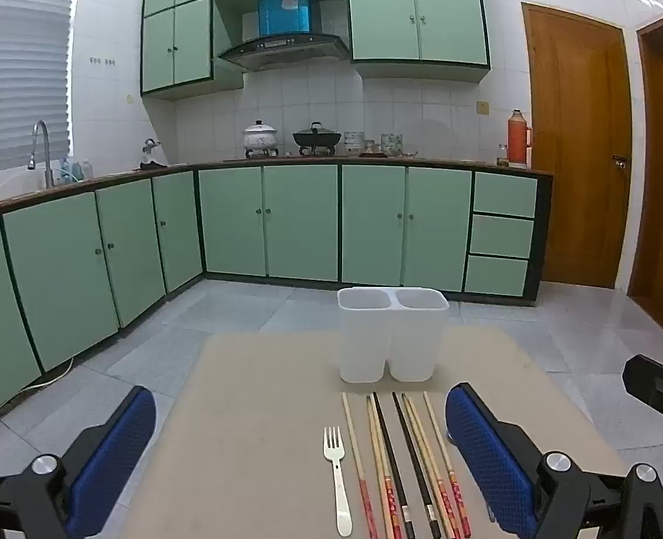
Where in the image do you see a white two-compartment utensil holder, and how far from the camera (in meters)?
[392, 333], 0.471 meters

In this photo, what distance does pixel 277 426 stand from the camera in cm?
40.9

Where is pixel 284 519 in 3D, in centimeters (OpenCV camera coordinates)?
(-3.9, 23.5, 28.0)

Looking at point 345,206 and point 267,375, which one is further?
point 345,206

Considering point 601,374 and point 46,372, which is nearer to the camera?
point 46,372

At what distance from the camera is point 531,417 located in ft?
1.32

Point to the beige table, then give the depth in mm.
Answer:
(254, 472), 336 mm

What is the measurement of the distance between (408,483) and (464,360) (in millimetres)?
268

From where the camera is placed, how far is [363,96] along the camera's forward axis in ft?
7.36

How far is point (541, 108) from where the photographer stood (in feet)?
6.45

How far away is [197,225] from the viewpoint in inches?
86.84

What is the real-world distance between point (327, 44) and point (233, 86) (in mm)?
877

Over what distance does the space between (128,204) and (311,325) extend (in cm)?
108.5

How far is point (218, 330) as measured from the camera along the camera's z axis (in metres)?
1.67

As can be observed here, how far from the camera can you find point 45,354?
110.0 cm

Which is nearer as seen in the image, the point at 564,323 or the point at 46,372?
the point at 46,372

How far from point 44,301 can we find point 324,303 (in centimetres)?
142.0

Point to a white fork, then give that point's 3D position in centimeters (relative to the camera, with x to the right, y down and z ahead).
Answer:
(339, 480), at (1.2, 21.8, 32.8)

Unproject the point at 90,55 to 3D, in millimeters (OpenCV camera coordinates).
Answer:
(-1474, -1391, 1604)

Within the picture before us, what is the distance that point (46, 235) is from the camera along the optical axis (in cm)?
108.9
